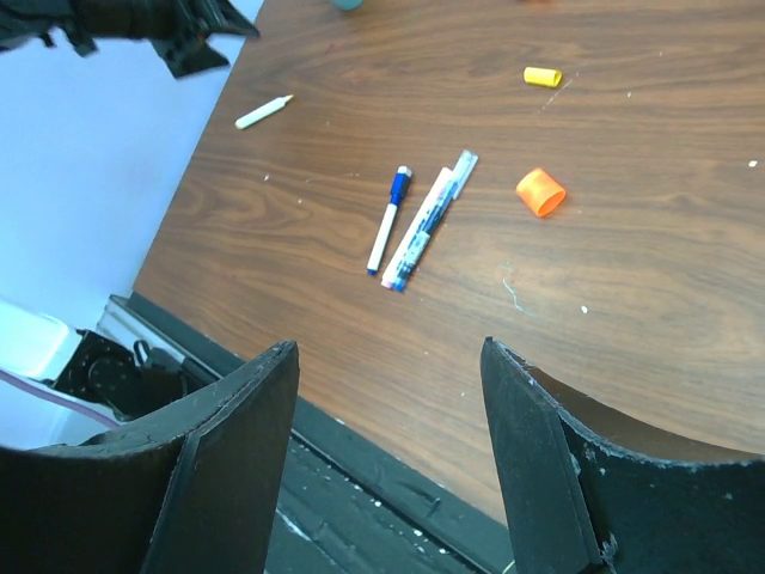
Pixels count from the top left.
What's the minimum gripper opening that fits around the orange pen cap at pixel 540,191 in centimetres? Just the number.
3.6
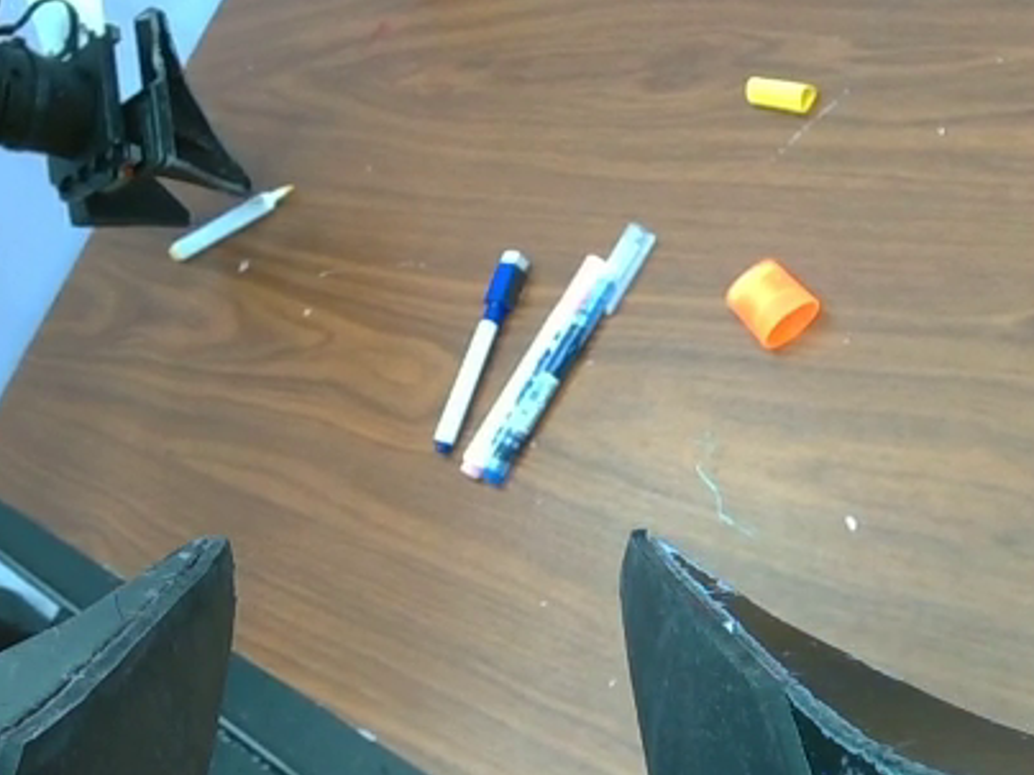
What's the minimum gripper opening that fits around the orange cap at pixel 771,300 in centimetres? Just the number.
3.6
